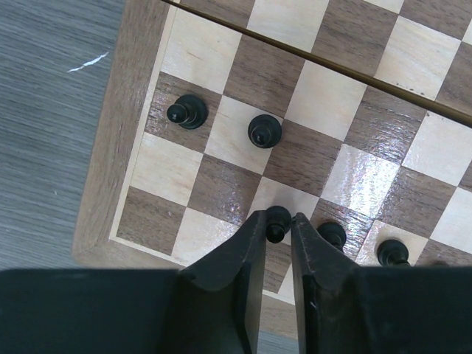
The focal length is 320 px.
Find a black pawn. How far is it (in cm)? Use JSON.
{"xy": [264, 128], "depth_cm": 14.1}
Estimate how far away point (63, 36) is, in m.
0.169
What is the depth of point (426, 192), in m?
0.157
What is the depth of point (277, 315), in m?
0.178
